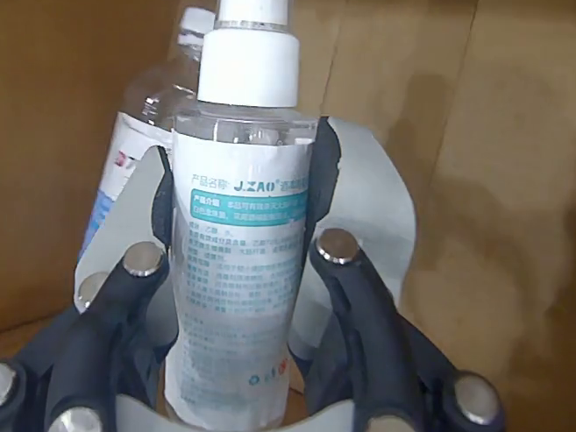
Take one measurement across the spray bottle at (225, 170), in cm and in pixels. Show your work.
Actual span ≈ 3.4 cm
Opposite edges: (172, 165), (307, 179)
Span in pixels = √((307 − 172)² + (179 − 165)²) = 136 px
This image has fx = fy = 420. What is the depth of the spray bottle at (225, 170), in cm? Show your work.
Depth = focal length × actual span ÷ span in pixels = 420 × 3.4 ÷ 136 = 10.5 cm
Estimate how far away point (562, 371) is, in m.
0.17
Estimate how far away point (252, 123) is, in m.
0.10
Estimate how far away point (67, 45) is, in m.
0.22
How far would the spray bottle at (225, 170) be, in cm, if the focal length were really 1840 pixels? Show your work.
Depth = focal length × actual span ÷ span in pixels = 1840 × 3.4 ÷ 136 = 46.0 cm
